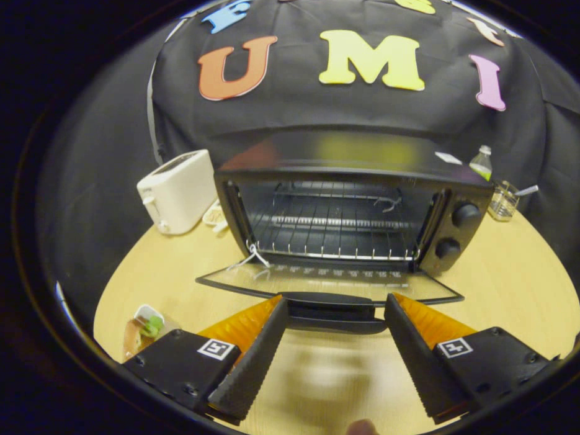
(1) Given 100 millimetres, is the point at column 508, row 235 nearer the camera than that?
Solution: no
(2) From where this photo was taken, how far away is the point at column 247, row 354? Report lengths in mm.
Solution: I'd say 71 millimetres.
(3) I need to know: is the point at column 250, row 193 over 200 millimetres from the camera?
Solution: yes
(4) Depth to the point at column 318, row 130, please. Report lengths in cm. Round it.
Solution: 59 centimetres or so.
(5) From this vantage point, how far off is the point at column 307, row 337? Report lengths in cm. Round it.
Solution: About 23 centimetres from the camera.
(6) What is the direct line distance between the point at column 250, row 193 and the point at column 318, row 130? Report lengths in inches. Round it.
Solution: approx 17 inches
